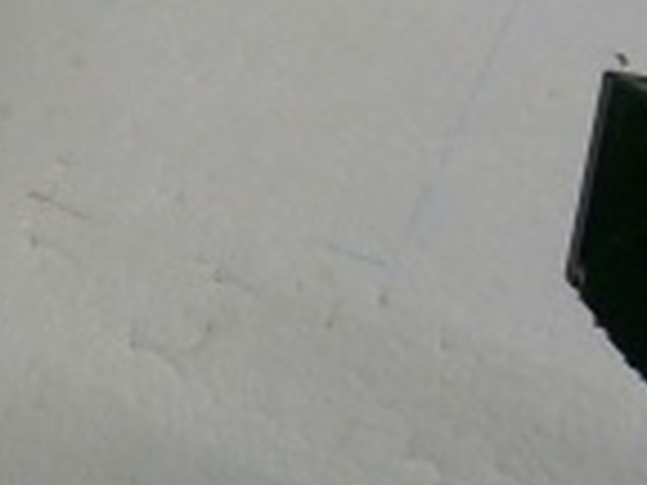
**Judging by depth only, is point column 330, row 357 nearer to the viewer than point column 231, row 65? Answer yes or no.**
yes

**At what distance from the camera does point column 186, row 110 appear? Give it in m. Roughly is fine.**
~0.20 m

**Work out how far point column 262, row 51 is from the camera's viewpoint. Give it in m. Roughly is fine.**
~0.22 m

